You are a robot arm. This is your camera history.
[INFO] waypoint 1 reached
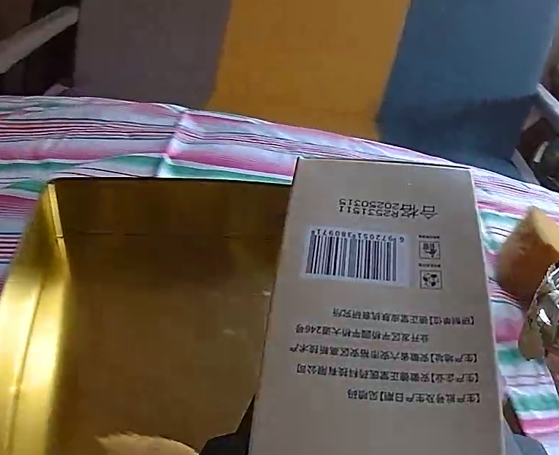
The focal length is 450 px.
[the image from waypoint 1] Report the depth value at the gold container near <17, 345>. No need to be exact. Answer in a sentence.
Judging by eye, the gold container near <17, 345> is 223 mm from the camera.
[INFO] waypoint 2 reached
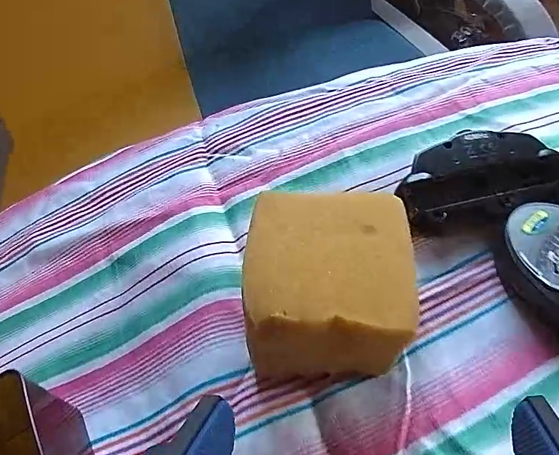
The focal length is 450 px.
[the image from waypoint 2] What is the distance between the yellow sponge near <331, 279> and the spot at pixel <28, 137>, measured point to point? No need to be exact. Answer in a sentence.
The yellow sponge near <331, 279> and the spot at pixel <28, 137> are 798 mm apart.
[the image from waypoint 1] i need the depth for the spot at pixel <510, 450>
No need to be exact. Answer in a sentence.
From the lens, the spot at pixel <510, 450> is about 79 mm away.
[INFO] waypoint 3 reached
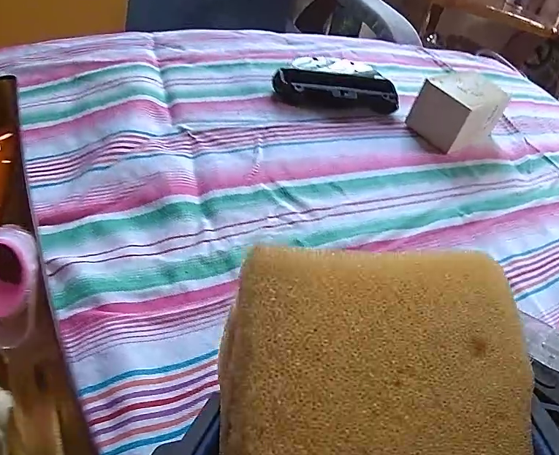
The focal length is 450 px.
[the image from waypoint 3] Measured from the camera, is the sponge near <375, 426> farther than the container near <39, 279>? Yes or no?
No.
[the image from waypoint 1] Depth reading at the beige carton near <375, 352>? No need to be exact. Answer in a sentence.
The depth at the beige carton near <375, 352> is 91 mm.
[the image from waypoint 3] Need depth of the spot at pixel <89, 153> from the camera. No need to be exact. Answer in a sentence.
The image puts the spot at pixel <89, 153> at a depth of 277 mm.
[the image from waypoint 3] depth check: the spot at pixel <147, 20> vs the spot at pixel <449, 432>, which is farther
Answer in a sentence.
Of the pair the spot at pixel <147, 20> and the spot at pixel <449, 432>, the one farther out is the spot at pixel <147, 20>.
